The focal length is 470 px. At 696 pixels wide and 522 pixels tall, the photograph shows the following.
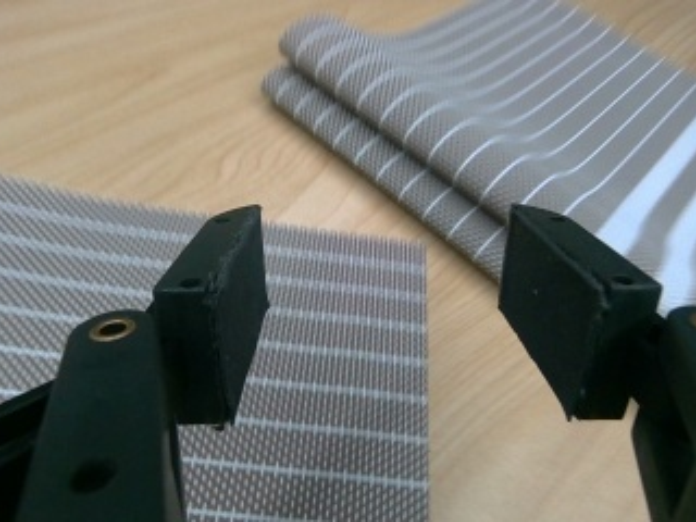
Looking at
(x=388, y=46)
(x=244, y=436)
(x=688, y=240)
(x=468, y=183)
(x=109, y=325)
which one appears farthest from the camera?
(x=388, y=46)

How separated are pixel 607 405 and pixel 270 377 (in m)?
0.10

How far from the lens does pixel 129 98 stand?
8.42 inches

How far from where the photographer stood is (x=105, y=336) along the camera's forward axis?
72 mm

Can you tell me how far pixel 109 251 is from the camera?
0.17 meters

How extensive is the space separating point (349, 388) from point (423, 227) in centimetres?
7.5

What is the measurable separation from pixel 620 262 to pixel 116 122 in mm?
202

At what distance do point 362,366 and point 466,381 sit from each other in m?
0.04

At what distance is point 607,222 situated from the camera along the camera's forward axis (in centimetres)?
15.8

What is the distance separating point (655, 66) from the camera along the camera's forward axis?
0.28 meters

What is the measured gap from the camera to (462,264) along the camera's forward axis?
18.2cm

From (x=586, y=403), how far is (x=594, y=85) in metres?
0.24

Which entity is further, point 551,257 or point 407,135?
point 407,135

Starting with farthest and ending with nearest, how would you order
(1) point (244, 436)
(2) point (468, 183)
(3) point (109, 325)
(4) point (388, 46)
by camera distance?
(4) point (388, 46) → (2) point (468, 183) → (1) point (244, 436) → (3) point (109, 325)

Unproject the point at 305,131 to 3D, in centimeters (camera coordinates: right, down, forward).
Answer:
(-1.9, -5.9, 21.5)

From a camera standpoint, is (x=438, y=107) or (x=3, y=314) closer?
(x=3, y=314)

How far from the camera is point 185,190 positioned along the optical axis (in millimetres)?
187

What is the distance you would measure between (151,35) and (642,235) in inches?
9.64

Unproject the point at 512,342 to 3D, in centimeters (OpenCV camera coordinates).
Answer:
(5.8, 2.9, 16.5)

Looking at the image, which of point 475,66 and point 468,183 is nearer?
point 468,183

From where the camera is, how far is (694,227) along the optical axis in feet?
0.67

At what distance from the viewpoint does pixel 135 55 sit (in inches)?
9.17

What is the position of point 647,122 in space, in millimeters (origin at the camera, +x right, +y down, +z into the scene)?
(161, -74, 249)
